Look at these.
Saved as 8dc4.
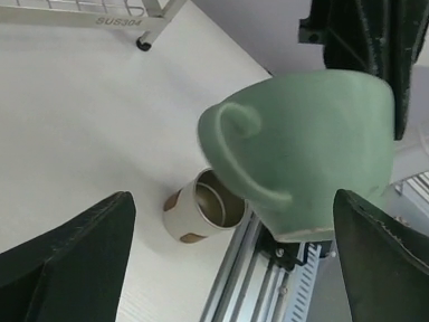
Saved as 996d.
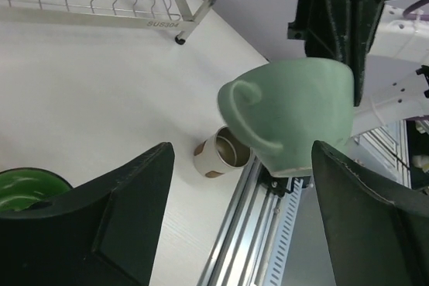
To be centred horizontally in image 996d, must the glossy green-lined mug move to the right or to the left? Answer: left
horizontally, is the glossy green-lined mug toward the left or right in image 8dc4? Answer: right
